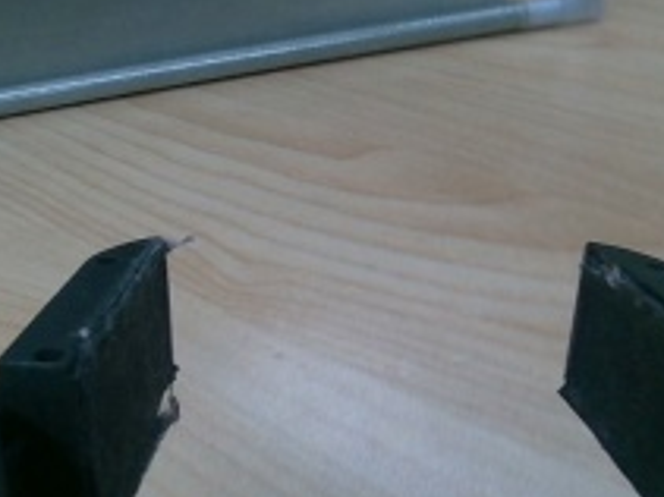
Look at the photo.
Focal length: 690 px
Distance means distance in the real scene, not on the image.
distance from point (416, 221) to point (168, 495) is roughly 10.6 cm
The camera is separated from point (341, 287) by 19.2 cm.
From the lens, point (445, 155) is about 23.0 cm away.
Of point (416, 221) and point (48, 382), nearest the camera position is point (48, 382).
